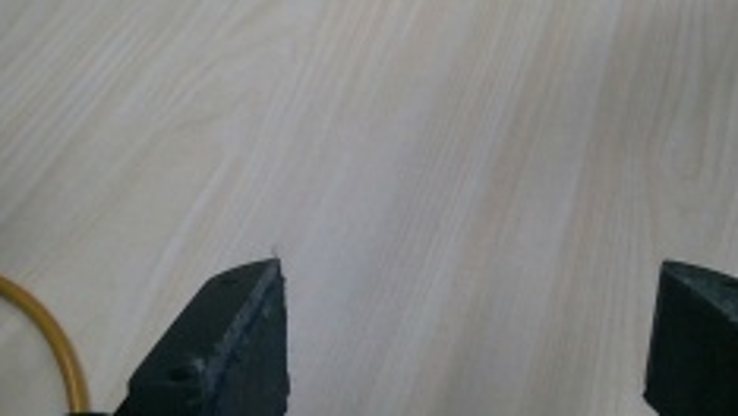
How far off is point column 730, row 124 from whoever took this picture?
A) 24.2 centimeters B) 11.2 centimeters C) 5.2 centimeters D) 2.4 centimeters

A

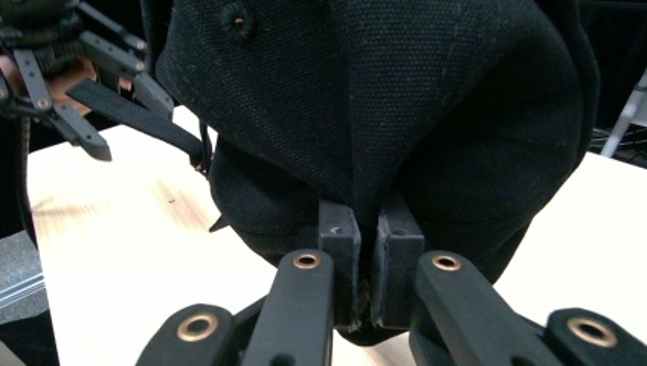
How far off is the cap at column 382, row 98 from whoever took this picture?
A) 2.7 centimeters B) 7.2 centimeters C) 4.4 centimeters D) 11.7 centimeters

B

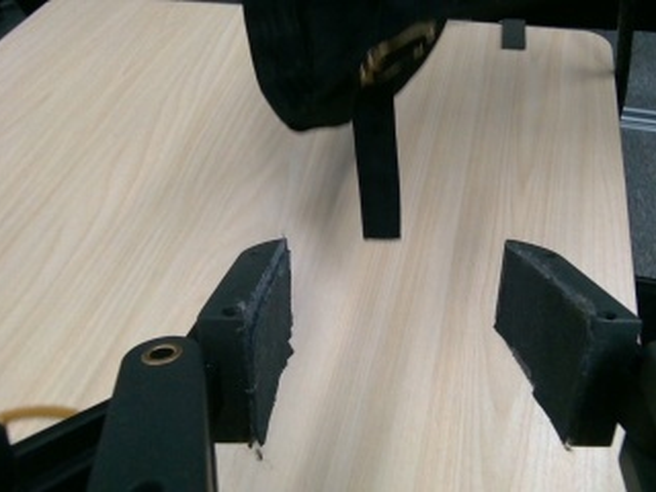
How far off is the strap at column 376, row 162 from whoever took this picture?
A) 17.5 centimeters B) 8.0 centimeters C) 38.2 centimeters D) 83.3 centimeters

A

